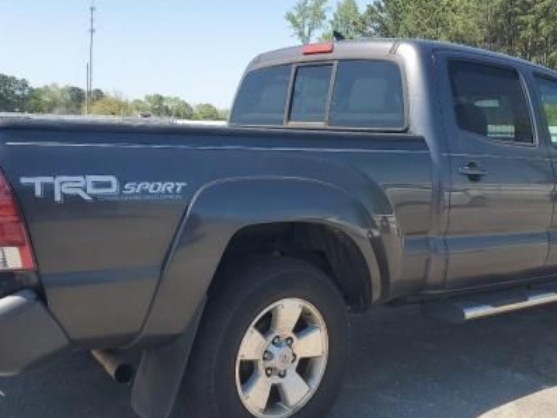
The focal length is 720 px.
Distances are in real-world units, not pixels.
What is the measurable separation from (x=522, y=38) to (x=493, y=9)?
292 centimetres

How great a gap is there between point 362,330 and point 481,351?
35.1 inches

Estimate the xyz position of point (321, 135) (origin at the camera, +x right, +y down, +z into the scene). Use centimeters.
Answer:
(20, -34, 337)

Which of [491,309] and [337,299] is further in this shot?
[491,309]

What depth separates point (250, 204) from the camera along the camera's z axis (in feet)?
9.98

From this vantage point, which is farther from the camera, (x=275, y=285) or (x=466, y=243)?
(x=466, y=243)

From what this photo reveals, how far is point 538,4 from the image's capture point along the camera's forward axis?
4498 centimetres

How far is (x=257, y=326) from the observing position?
3.27 metres

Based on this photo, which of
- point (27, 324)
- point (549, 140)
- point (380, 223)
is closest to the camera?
point (27, 324)

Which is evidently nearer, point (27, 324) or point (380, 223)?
point (27, 324)

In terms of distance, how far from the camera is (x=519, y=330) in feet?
18.4

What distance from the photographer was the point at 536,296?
450 centimetres

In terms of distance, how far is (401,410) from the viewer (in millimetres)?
3858

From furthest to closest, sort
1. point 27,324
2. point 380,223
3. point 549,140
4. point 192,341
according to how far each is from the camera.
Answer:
point 549,140, point 380,223, point 192,341, point 27,324

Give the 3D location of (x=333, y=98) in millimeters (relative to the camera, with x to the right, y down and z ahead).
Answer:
(342, -685, 4512)

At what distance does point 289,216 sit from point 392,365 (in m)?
1.86

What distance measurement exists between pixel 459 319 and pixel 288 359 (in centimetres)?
119

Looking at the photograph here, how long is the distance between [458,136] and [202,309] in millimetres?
1875

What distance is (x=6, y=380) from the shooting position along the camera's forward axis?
159 inches

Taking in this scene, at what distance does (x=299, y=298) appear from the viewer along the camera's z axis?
329 centimetres

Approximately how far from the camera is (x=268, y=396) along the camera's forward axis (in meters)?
3.27

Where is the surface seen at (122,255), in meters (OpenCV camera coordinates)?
(-0.59, 0.18, 2.74)

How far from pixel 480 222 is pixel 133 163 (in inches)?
86.7
